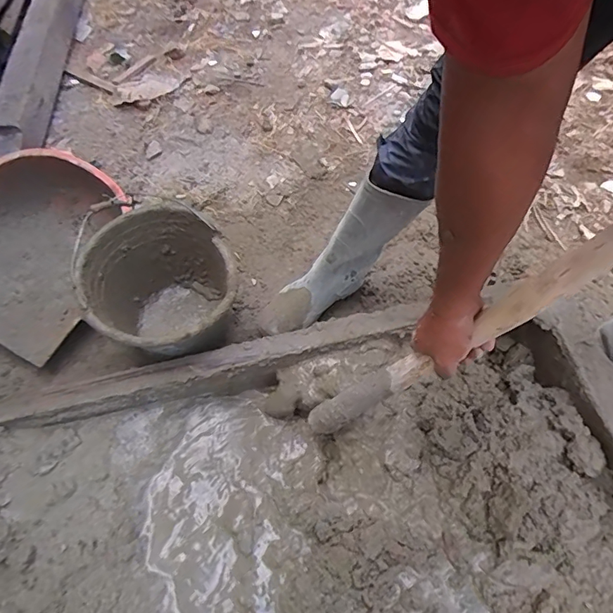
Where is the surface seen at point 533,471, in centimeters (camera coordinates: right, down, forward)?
(35.9, 26.2, 72.9)

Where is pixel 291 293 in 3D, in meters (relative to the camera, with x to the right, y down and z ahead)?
(-0.031, -0.027, 0.964)

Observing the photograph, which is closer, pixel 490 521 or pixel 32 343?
pixel 490 521

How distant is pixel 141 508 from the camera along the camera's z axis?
76.6cm

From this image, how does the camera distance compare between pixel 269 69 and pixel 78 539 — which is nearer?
pixel 78 539

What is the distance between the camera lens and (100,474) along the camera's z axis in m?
0.774

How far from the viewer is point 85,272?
84.6 centimetres

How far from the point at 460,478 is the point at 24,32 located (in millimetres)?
1580

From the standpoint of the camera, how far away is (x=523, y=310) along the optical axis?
0.503 m

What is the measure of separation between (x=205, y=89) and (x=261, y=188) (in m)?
0.443

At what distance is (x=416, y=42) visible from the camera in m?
1.502

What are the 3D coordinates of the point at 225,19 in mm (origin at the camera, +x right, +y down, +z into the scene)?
(-282, -1001, 1606)

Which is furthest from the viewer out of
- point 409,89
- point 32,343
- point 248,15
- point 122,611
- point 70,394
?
point 248,15

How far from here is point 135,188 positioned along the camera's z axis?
4.004 ft

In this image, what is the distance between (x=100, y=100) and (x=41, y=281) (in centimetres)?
65.0

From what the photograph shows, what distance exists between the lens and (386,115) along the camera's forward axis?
1355mm

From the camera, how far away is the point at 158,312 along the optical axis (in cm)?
99.8

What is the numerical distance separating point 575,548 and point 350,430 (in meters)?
0.376

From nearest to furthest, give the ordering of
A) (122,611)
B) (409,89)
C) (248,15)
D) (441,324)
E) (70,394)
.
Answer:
(441,324) < (122,611) < (70,394) < (409,89) < (248,15)

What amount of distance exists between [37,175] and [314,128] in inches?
28.62

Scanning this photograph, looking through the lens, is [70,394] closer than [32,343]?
Yes

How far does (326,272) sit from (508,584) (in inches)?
23.39

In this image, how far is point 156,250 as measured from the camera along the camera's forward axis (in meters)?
0.950
